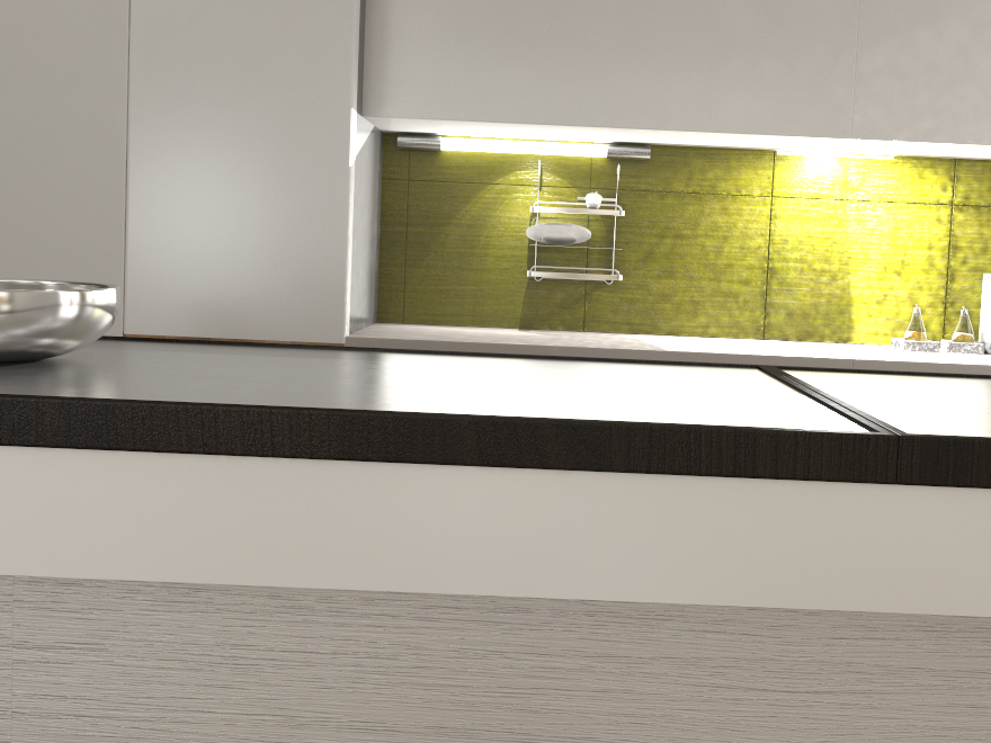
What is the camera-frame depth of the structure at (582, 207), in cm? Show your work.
Edge pixels: (541, 159), (541, 280)
Actual size across the line of sight ≈ 34.1 cm
Size in pixels = 280 - 159 = 121 px
Focal length ≈ 1000 px
Depth = focal length * actual size / size in pixels = 1000 * 34.1 / 121 = 281.8 cm
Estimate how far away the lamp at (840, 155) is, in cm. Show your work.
Edge pixels: (776, 155), (894, 156)
Actual size across the line of sight ≈ 33.9 cm
Size in pixels = sqrt((894 - 776)^2 + (156 - 155)^2) = 118 px
Depth = focal length * actual size / size in pixels = 1000 * 33.9 / 118 = 287.3 cm
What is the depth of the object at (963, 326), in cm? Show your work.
Edge pixels: (965, 306), (963, 342)
Actual size across the line of sight ≈ 10.1 cm
Size in pixels = sqrt((965 - 963)^2 + (342 - 306)^2) = 36 px
Depth = focal length * actual size / size in pixels = 1000 * 10.1 / 36 = 280.6 cm
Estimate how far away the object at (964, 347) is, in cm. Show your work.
Edge pixels: (939, 345), (984, 348)
Actual size across the line of sight ≈ 12.3 cm
Size in pixels = sqrt((984 - 939)^2 + (348 - 345)^2) = 45 px
Depth = focal length * actual size / size in pixels = 1000 * 12.3 / 45 = 273.3 cm
